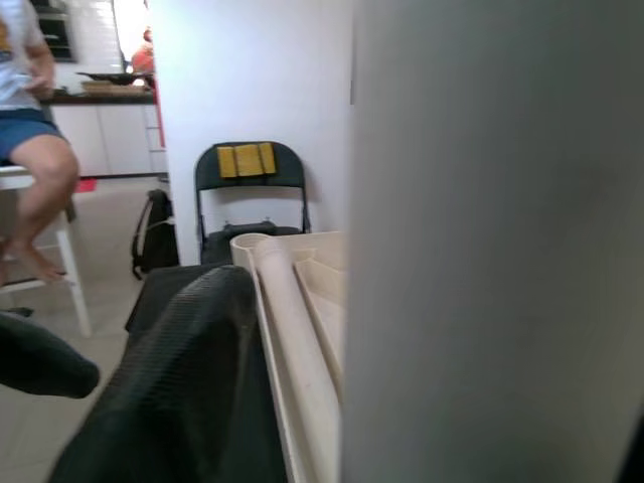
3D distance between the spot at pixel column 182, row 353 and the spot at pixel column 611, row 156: 0.083 meters
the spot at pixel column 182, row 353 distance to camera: 0.065 meters
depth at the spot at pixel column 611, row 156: 0.074 meters
